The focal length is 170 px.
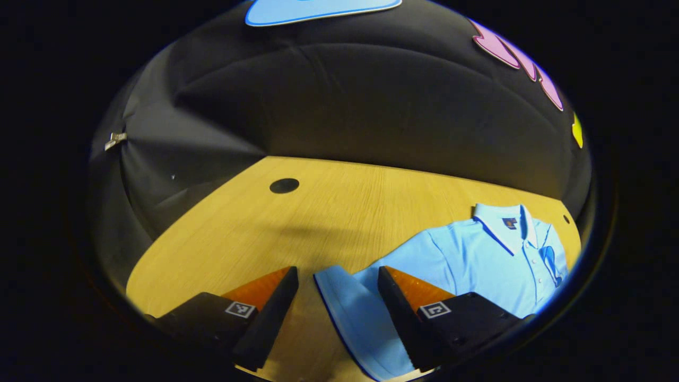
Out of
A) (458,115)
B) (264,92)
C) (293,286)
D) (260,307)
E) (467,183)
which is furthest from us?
(467,183)

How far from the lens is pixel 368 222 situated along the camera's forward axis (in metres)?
0.20

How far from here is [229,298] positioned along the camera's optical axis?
66 mm

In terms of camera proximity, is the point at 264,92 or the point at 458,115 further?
the point at 264,92

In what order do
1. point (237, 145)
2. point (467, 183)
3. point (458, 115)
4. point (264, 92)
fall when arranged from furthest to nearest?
point (237, 145) > point (467, 183) > point (264, 92) > point (458, 115)

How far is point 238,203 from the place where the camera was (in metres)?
0.22

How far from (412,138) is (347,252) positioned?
23.6 cm

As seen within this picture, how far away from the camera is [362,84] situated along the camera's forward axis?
20.3 cm

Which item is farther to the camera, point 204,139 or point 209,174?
point 209,174

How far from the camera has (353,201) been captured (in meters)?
0.23

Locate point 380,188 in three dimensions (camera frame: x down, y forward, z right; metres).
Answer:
(-0.010, 0.250, 0.064)

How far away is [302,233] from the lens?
0.600 ft

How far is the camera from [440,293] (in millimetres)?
75

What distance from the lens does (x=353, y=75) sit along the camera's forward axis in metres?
0.19

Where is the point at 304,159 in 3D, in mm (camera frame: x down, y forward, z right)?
(-81, 337, -69)

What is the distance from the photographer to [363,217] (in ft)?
0.66

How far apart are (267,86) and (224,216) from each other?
251mm

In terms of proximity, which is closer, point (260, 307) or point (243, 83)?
point (260, 307)

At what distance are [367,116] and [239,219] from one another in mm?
260

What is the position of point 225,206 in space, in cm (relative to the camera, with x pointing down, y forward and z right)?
(2.0, 21.8, -17.3)

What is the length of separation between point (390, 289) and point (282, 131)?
1.089ft

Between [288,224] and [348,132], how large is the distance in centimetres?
20.2

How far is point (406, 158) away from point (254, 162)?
13.47 inches
